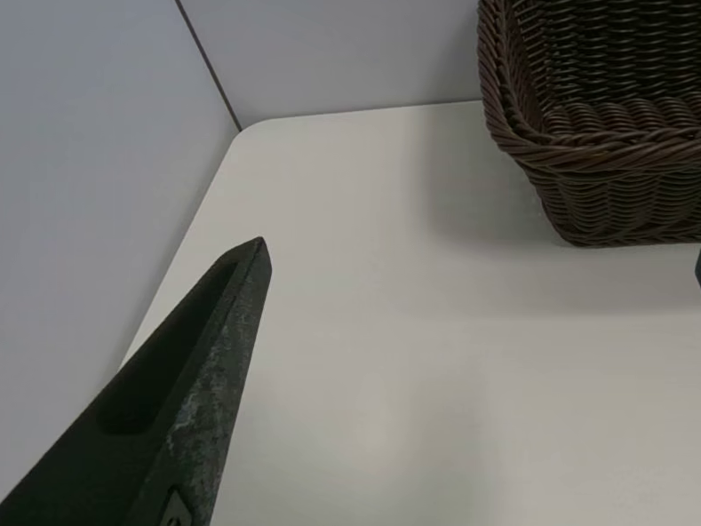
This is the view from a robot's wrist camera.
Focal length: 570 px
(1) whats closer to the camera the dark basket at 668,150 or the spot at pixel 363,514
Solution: dark basket at 668,150
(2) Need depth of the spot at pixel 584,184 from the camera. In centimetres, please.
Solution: 25.5
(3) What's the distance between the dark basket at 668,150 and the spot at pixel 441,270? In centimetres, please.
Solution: 15.1
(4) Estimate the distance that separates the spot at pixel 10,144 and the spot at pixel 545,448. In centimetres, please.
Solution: 29.4
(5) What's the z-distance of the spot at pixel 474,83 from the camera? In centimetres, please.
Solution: 43.9
